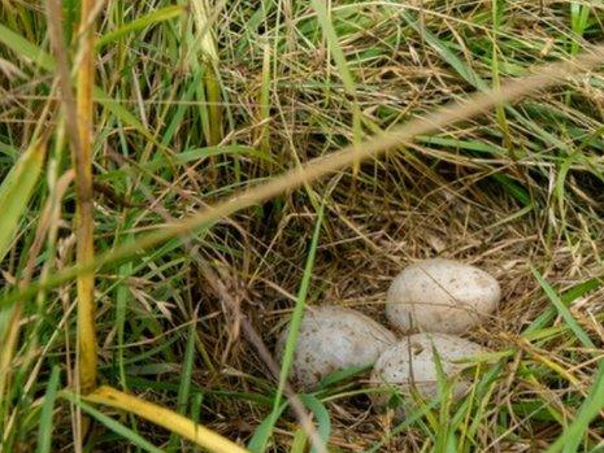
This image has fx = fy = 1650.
Checking: how far is the egg at (x=334, y=343) from my camera right now?
Answer:
About 0.439 m.
